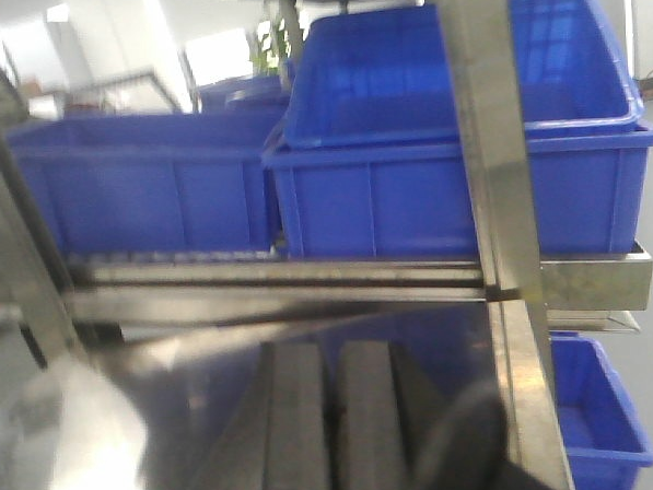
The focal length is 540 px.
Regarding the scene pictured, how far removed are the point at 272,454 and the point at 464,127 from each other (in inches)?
20.81

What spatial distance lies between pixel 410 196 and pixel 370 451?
2.009 ft

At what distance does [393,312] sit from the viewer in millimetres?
663

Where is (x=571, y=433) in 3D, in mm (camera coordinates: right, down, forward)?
(526, 405, 1171)

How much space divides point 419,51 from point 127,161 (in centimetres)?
49.4

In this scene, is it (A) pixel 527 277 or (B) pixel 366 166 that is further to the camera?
(B) pixel 366 166

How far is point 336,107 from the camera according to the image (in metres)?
0.92

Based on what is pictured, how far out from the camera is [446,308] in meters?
0.64

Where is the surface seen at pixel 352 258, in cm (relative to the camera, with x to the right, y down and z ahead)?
(3.5, 1.8, 72.0)

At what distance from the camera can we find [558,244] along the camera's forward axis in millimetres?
665

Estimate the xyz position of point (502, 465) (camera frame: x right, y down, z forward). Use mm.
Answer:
(24, 30, 74)

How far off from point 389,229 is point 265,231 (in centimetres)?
20.5

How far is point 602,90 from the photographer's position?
0.72m

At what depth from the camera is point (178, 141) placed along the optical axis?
3.344 feet

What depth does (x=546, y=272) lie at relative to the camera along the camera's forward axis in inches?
25.79

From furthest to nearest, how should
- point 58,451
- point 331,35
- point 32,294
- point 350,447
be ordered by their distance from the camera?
point 331,35 > point 32,294 > point 58,451 > point 350,447

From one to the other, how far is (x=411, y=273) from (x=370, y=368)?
602 mm

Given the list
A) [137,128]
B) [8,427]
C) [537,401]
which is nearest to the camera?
[537,401]

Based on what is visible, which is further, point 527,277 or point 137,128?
point 137,128

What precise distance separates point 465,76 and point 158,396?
0.47 meters

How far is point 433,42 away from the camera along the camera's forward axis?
34.37 inches

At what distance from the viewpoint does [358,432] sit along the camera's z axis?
0.09 meters

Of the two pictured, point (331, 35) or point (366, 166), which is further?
point (331, 35)
